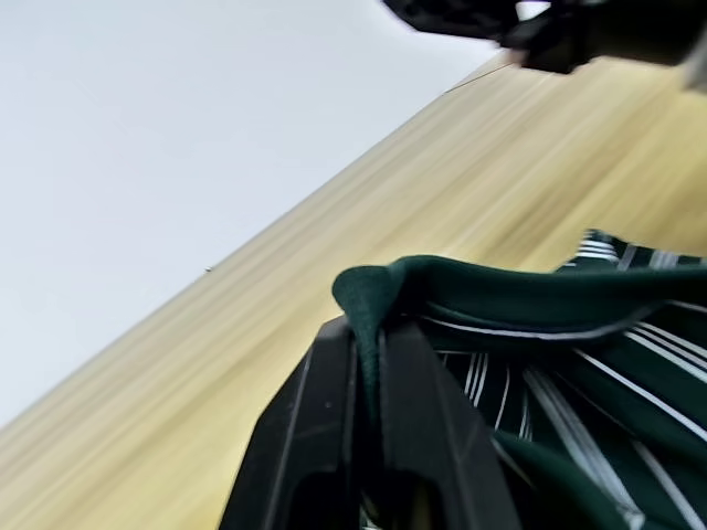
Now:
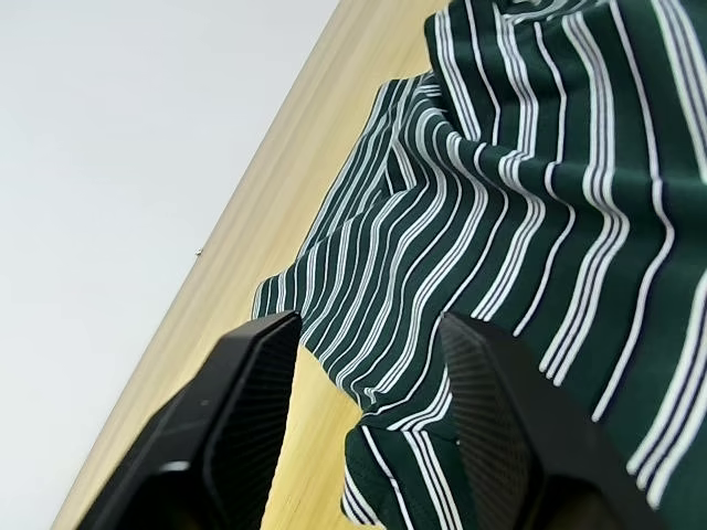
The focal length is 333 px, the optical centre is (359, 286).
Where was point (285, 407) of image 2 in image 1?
on the gripper
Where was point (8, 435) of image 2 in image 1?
out of view
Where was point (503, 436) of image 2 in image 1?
on the gripper
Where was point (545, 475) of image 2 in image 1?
on the gripper
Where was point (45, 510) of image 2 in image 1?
out of view
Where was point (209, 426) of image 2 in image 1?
on the gripper
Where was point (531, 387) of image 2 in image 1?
on the gripper
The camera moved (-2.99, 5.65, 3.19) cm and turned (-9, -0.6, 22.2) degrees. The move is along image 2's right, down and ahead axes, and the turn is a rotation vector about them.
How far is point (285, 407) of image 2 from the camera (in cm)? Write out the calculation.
In image 1: it moves with the camera, so can't triangulate
Estimated depth ≈ 8.8 cm
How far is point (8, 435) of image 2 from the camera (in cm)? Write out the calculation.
In image 1: out of view, so can't triangulate
Estimated depth ≈ 61.5 cm
